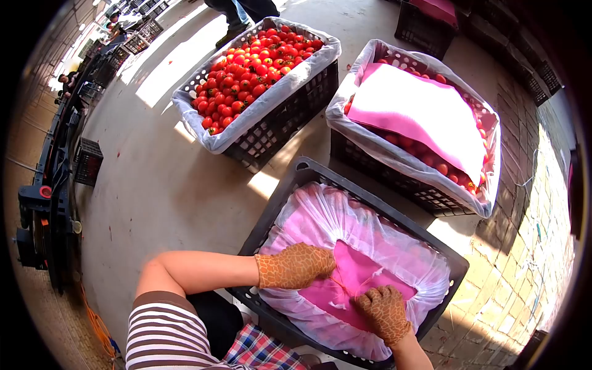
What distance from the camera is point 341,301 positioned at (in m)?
0.306

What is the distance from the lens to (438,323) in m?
0.462

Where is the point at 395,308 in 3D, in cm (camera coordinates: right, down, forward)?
(16.4, 18.9, 23.3)

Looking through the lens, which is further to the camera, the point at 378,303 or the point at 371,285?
the point at 371,285

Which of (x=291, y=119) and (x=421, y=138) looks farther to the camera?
(x=291, y=119)

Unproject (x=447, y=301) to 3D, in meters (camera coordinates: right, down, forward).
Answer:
(0.350, 0.249, 0.270)

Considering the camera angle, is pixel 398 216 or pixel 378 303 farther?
pixel 398 216

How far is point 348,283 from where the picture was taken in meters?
0.317

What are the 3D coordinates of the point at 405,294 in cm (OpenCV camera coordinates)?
(21.5, 19.6, 28.0)

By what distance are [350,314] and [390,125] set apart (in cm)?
38.3

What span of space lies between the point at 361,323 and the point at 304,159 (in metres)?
0.348

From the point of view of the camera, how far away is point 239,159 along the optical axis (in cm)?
53.8

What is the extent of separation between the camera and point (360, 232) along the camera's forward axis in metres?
0.329

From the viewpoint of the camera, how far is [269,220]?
1.259 feet

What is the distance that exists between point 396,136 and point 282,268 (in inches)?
13.29

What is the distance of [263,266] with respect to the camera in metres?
0.261

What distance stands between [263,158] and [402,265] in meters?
0.553

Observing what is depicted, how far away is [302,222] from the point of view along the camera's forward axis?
14.69 inches

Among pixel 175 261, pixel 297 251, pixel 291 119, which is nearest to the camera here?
pixel 175 261

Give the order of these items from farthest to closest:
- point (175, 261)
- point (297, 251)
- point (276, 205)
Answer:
point (276, 205) → point (297, 251) → point (175, 261)

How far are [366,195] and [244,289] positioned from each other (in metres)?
0.335

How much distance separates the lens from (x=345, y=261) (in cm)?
32.7

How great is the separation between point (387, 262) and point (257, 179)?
1.695 feet
